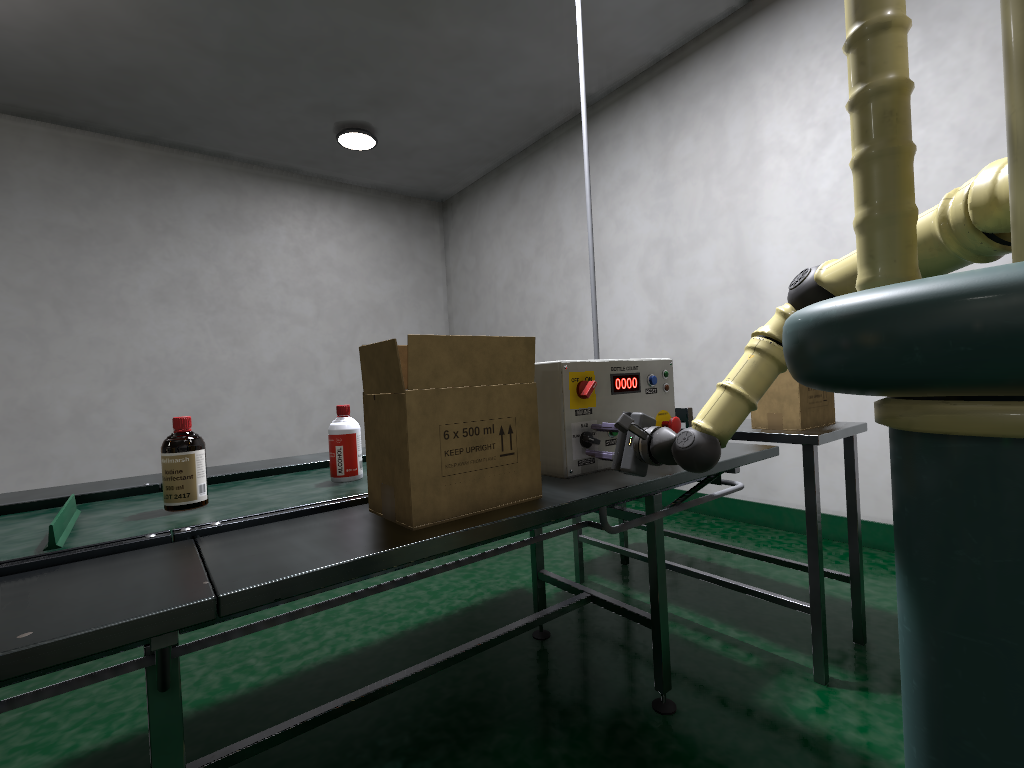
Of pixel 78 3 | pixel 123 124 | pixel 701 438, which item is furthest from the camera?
pixel 123 124

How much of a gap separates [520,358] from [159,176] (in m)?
4.782

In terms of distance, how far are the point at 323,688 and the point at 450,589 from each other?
0.774 metres

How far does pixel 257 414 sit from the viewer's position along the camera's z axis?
453.1 cm

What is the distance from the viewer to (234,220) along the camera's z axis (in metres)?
4.459

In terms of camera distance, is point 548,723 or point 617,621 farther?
point 617,621

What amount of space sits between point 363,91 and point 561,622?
367.8 cm

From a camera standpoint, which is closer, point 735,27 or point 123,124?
point 735,27

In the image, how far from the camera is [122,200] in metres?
3.975

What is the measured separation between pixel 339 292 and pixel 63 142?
7.523 ft

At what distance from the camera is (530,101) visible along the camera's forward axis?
377.4cm

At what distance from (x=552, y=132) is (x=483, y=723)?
167.98 inches

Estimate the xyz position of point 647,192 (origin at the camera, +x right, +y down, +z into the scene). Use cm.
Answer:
(96.8, -136.8, 349.1)

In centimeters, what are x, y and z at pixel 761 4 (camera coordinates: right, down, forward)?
(143.7, -218.5, 281.5)

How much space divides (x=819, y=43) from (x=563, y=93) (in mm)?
1704

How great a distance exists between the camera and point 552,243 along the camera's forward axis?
4301 mm

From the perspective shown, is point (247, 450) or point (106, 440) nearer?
point (106, 440)

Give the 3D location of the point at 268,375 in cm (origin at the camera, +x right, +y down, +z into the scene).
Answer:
(-228.9, -8.0, 459.6)

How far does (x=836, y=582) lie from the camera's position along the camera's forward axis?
2133mm

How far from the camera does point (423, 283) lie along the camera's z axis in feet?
18.385

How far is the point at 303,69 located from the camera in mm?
3258

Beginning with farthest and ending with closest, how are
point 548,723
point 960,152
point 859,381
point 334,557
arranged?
1. point 960,152
2. point 548,723
3. point 334,557
4. point 859,381

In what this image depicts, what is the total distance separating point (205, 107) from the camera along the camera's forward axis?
3.626 metres
